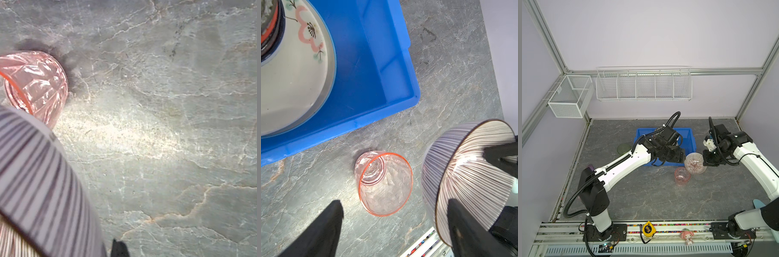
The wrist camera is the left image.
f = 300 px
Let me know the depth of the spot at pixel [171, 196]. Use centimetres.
roughly 29.3 centimetres
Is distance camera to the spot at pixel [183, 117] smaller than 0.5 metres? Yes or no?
yes
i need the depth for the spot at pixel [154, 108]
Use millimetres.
roughly 262 millimetres
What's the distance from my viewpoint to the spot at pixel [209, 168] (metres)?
roughly 0.276 metres
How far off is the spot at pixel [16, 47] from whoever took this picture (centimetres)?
roughly 25.9 centimetres
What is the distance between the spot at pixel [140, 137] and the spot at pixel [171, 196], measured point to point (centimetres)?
roughly 6.2 centimetres
